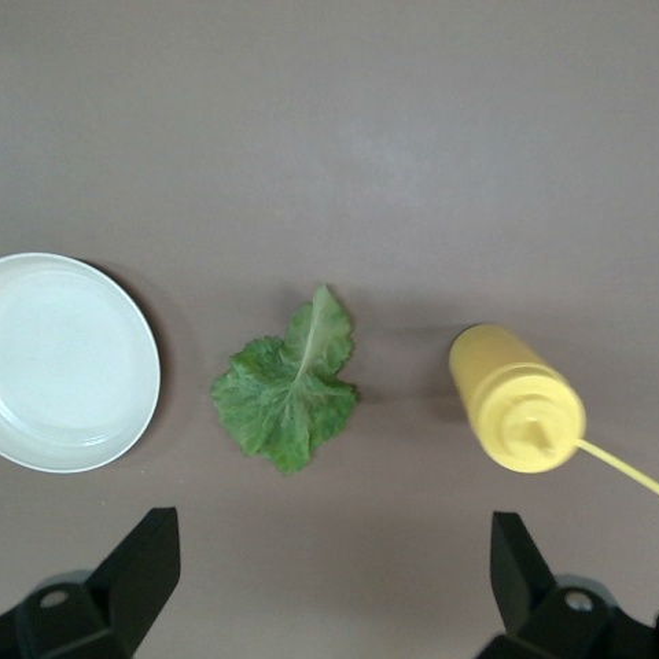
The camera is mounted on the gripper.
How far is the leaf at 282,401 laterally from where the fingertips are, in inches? left by 2.7 in
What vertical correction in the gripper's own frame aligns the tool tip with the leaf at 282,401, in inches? down by 1.4 in
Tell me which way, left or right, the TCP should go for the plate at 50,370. left
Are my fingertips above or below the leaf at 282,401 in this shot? below
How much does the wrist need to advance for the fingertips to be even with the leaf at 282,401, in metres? about 0.301 m
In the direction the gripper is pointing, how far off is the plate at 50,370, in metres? about 0.322 m
